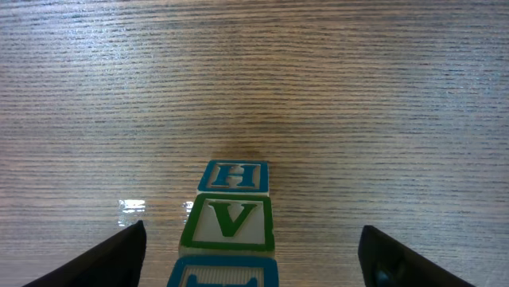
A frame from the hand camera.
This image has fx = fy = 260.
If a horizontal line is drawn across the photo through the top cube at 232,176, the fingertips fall below it.
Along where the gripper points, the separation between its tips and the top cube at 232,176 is 0.023m.
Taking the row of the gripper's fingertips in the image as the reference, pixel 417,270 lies below it.
